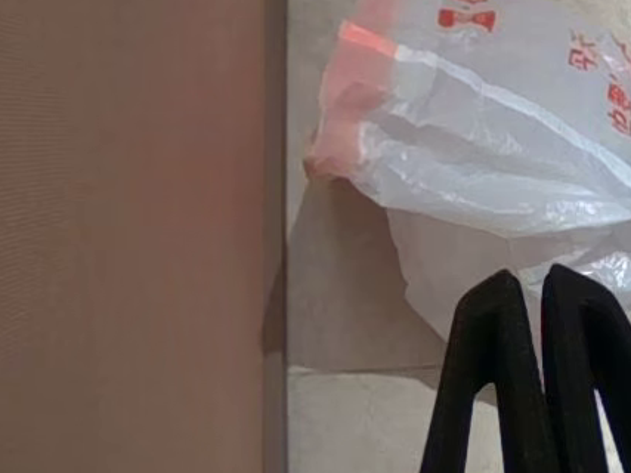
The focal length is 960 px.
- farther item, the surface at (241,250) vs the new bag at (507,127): surface at (241,250)
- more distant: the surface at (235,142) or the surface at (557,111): surface at (235,142)
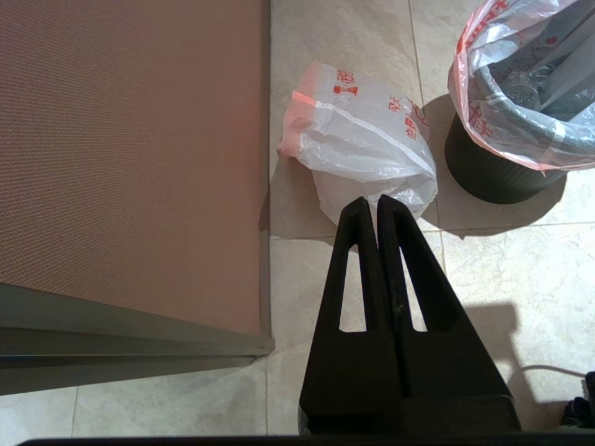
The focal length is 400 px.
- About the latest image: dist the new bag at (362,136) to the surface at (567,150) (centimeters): 23.7
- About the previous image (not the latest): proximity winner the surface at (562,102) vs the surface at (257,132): surface at (562,102)
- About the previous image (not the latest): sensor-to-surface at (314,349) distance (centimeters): 72.9
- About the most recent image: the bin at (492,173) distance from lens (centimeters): 60.4
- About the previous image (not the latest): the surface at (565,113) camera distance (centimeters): 51.5
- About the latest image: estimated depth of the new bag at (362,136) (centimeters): 48.3
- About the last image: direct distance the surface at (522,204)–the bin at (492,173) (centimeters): 14.4
